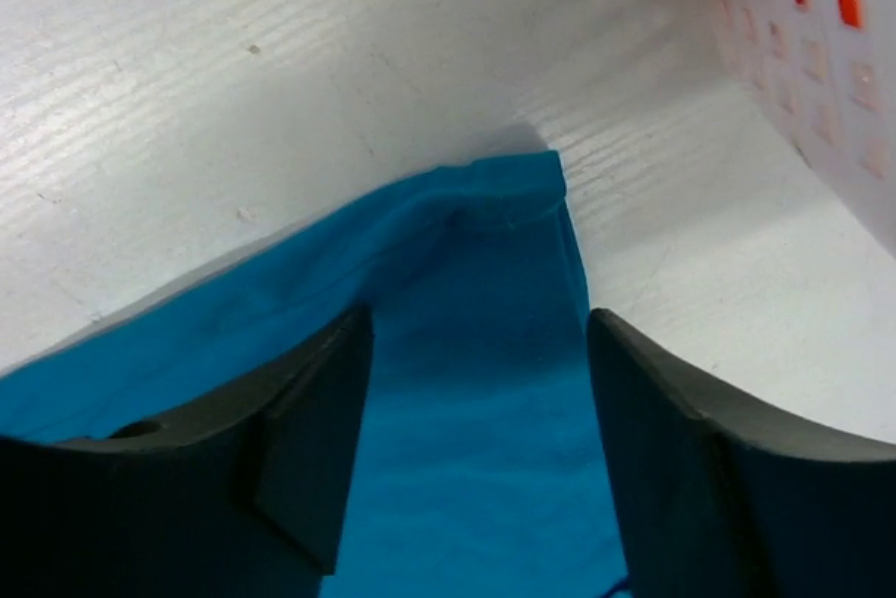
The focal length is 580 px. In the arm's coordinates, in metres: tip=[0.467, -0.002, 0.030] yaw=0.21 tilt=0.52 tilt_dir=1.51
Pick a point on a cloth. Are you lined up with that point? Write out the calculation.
Cloth: pixel (480, 490)
Spot straight below the gripper: (471, 297)
Gap right in the image ≈ 0.003 m
Gap up in the image ≈ -0.076 m
Image right, in the arm's axes = (cos(yaw), sin(yaw)) = (cos(0.21), sin(0.21)) = (0.978, 0.208)
Image up, in the arm's axes = (-sin(yaw), cos(yaw)) = (-0.208, 0.978)
Move = gap right * image right + gap up * image up = 0.003 * (0.978, 0.208) + (-0.076) * (-0.208, 0.978) = (0.019, -0.074) m
Target = tip + move = (0.467, -0.002) + (0.019, -0.074) = (0.486, -0.076) m
Length of the move = sqrt(0.019^2 + (-0.074)^2) = 0.076 m
Lined up (within 0.02 m)? 0.076 >= 0.02, so no
